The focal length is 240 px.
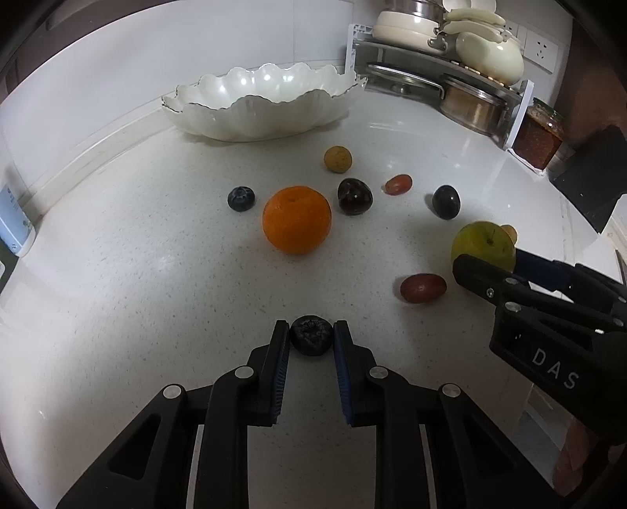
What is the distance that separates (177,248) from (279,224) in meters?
0.094

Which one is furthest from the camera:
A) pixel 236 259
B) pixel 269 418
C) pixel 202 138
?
pixel 202 138

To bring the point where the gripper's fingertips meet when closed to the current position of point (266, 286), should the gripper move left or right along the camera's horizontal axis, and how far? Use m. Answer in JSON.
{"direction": "left", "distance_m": 0.029}

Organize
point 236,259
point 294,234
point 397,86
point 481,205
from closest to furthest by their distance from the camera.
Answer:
point 294,234, point 236,259, point 481,205, point 397,86

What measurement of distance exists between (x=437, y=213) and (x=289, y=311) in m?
0.153

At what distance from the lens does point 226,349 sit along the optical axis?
0.132 metres

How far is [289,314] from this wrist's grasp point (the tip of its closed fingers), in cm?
2.1

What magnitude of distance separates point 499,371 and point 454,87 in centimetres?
49.5

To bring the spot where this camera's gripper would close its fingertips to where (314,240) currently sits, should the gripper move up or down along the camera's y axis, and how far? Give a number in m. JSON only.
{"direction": "up", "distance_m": 0.051}

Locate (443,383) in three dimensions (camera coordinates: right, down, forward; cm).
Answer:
(8.1, 7.2, 11.8)

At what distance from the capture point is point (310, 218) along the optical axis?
14.9cm

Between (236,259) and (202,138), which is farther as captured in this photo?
(202,138)

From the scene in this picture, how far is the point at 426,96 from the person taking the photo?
477mm

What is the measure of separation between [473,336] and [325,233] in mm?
128

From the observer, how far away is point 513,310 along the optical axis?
0.064m

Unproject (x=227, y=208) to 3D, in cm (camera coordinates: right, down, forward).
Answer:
(-7.3, -5.0, 19.9)

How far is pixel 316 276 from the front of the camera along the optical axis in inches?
6.35

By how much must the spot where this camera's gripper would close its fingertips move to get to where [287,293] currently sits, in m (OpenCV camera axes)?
(-0.015, -0.017, 0.024)

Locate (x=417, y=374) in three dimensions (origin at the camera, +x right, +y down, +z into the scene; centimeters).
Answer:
(6.3, 6.5, 12.3)

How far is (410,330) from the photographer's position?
5.49 inches

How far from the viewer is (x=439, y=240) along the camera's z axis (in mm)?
182

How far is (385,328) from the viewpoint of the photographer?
0.461 ft

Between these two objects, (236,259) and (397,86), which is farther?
(397,86)

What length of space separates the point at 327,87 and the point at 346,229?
0.296 metres

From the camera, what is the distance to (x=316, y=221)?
152mm

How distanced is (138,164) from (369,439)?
15.94 inches

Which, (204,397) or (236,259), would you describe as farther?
(236,259)
